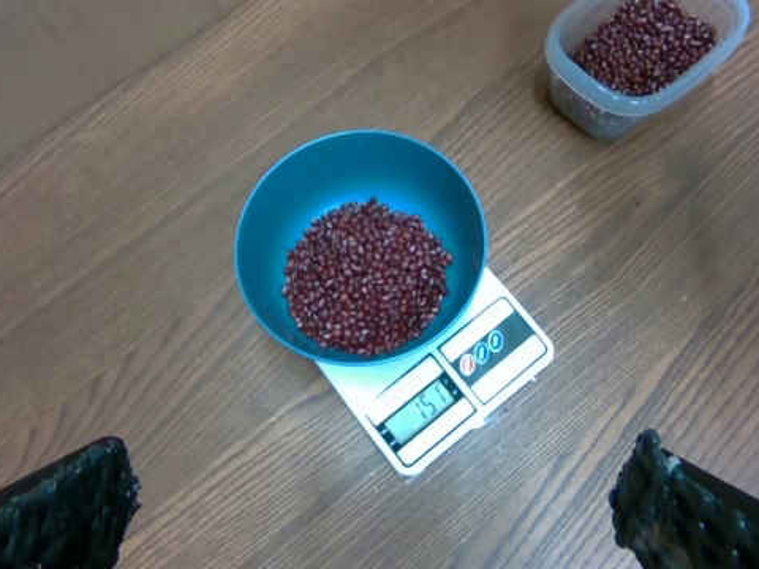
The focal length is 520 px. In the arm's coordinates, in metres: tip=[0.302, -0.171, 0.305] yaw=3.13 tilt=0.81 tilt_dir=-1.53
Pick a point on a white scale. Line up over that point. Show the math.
White scale: pixel (422, 397)
Where the gripper would land: (405, 472)
Error right in the picture: about 0.013 m
Error up in the picture: about 0.054 m
Picture right, in the arm's axes = (cos(yaw), sin(yaw)) = (cos(3.13), sin(3.13)) = (-1.000, 0.012)
Picture up, in the arm's axes = (-sin(yaw), cos(yaw)) = (-0.012, -1.000)
Move = error right * picture right + error up * picture up = 0.013 * (-1.000, 0.012) + 0.054 * (-0.012, -1.000) = (-0.014, -0.054) m
Target = tip + move = (0.302, -0.171) + (-0.014, -0.054) = (0.288, -0.225) m
Distance to move = sqrt((-0.014)^2 + (-0.054)^2) = 0.056 m
Lined up before moving (within 0.02 m)? 0.056 >= 0.02, so no
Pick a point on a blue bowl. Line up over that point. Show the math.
Blue bowl: pixel (356, 165)
Where the gripper would land: (405, 472)
Error right in the picture: about -0.035 m
Error up in the picture: about 0.220 m
Picture right, in the arm's axes = (cos(yaw), sin(yaw)) = (cos(3.13), sin(3.13)) = (-1.000, 0.012)
Picture up, in the arm's axes = (-sin(yaw), cos(yaw)) = (-0.012, -1.000)
Move = error right * picture right + error up * picture up = -0.035 * (-1.000, 0.012) + 0.220 * (-0.012, -1.000) = (0.032, -0.220) m
Target = tip + move = (0.302, -0.171) + (0.032, -0.220) = (0.334, -0.391) m
Distance to move = sqrt(0.032^2 + (-0.220)^2) = 0.222 m
Lined up before moving (within 0.02 m)? 0.222 >= 0.02, so no
